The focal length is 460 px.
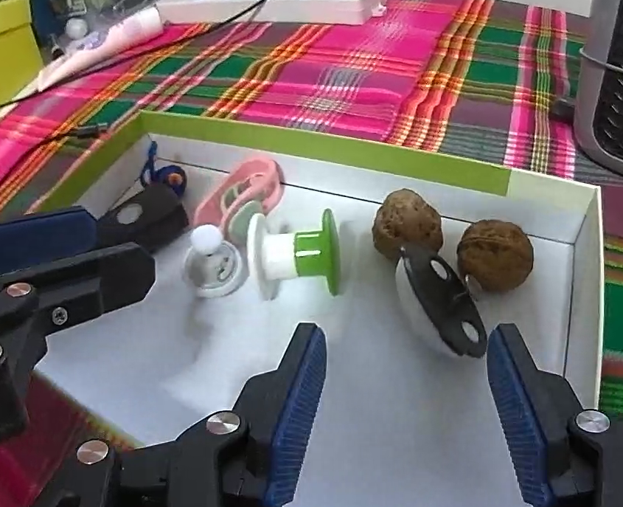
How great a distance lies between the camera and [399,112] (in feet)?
0.846

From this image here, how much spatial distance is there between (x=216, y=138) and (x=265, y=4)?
241 mm

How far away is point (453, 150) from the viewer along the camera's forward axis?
0.230 metres

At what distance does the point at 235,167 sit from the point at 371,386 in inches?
5.17

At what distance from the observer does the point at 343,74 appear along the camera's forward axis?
302 millimetres

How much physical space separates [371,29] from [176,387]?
32.5 centimetres

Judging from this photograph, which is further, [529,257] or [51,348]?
[51,348]

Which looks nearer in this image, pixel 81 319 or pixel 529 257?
pixel 81 319

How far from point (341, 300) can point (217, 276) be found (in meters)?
0.051

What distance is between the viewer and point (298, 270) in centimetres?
17.1

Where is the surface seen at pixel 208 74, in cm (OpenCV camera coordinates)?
(-8.7, -13.9, 33.5)

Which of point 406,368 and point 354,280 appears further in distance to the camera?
point 354,280

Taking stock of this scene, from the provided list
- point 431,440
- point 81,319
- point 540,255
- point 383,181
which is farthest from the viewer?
point 383,181

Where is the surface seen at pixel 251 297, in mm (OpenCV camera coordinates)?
(-25, 18, 186)

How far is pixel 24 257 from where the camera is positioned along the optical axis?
0.141 m

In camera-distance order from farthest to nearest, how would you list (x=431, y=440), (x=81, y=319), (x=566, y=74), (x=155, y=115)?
1. (x=566, y=74)
2. (x=155, y=115)
3. (x=431, y=440)
4. (x=81, y=319)

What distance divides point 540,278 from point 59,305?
0.170 meters

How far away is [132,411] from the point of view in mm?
159

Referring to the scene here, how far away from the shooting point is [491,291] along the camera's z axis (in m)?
0.167

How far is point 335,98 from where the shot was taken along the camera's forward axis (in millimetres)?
280

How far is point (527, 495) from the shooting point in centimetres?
7.2

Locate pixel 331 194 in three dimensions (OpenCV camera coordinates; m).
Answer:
(0.009, -0.028, 0.215)

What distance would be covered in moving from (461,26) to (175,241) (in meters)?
0.303
